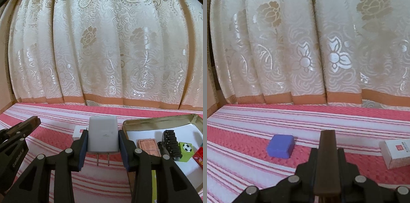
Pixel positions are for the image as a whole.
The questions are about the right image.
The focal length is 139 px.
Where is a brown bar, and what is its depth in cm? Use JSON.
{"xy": [327, 162], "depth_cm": 9.6}
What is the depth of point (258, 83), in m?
0.362
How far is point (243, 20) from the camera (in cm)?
25.2
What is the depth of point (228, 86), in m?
0.384
